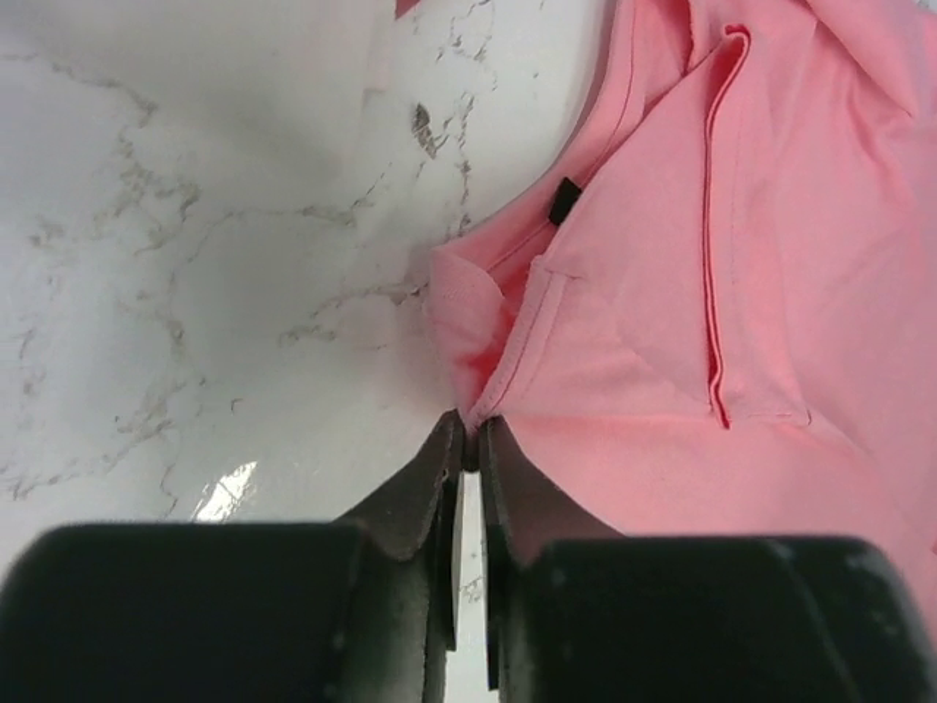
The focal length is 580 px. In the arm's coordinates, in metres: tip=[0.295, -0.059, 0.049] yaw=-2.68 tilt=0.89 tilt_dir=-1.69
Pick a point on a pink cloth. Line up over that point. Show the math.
Pink cloth: at (707, 355)
Spot straight below the gripper: (400, 394)
Gap right in the picture ≈ 0.137 m
Gap up in the picture ≈ 0.001 m
Picture right, in the arm's axes = (cos(yaw), sin(yaw)) = (cos(-2.68), sin(-2.68)) = (-0.895, -0.445)
Picture up, in the arm's axes = (-sin(yaw), cos(yaw)) = (0.445, -0.895)
Move = gap right × picture right + gap up × picture up = 0.137 × (-0.895, -0.445) + 0.001 × (0.445, -0.895) = (-0.122, -0.062) m
Target = tip + move = (0.295, -0.059) + (-0.122, -0.062) = (0.173, -0.121) m
Length of the move = √((-0.122)² + (-0.062)²) = 0.137 m
Lined up before moving (within 0.02 m)? 0.137 ≥ 0.02, so no
